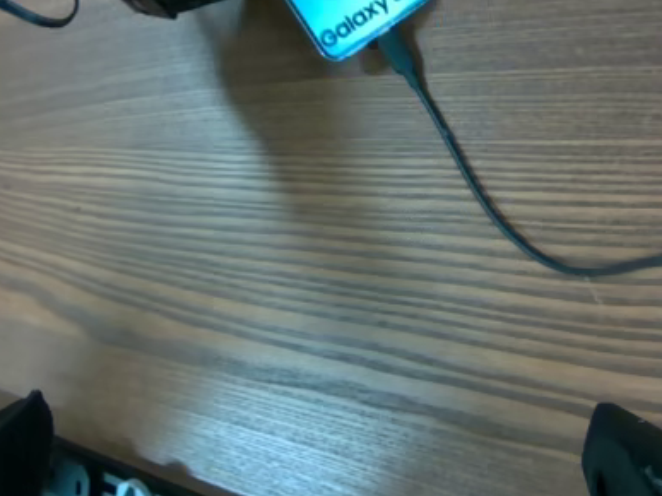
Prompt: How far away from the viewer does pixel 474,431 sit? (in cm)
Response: Approx. 28.4 cm.

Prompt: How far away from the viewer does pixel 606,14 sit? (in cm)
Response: Approx. 25.7 cm.

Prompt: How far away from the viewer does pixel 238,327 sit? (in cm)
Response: Approx. 35.6 cm.

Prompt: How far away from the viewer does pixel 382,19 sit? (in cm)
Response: Approx. 29.2 cm.

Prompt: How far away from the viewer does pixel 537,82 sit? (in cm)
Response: Approx. 27.1 cm.

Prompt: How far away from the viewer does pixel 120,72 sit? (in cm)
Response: Approx. 41.7 cm.

